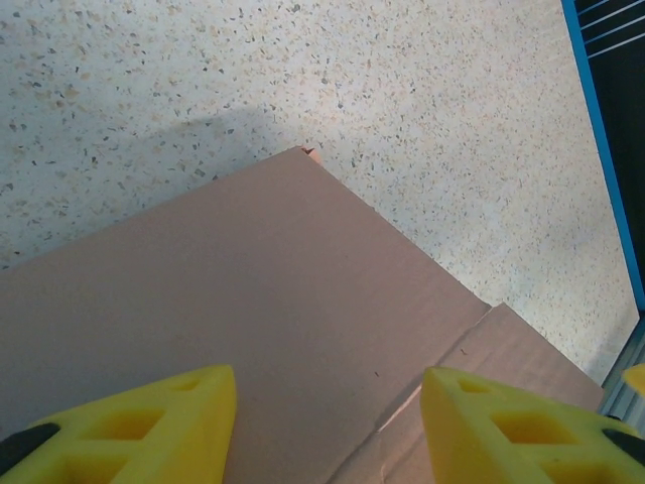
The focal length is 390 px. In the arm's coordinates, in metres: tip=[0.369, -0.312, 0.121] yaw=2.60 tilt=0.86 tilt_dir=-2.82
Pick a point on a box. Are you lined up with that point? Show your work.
Box: pixel (267, 272)
Going straight down, the gripper lands at: (286, 373)
Offset right in the picture ≈ 0.003 m
Offset up in the picture ≈ 0.028 m
Picture right, in the arm's axes = (cos(yaw), sin(yaw)) = (cos(2.60), sin(2.60)) = (-0.857, 0.516)
Picture up, in the arm's axes = (-sin(yaw), cos(yaw)) = (-0.516, -0.857)
Move = offset right · picture right + offset up · picture up = 0.003 · (-0.857, 0.516) + 0.028 · (-0.516, -0.857) = (-0.017, -0.022) m
Goal = tip + move = (0.369, -0.312) + (-0.017, -0.022) = (0.352, -0.334) m
Length of the move = √((-0.017)² + (-0.022)²) = 0.028 m
Lined up (within 0.02 m)? 0.028 ≥ 0.02, so no
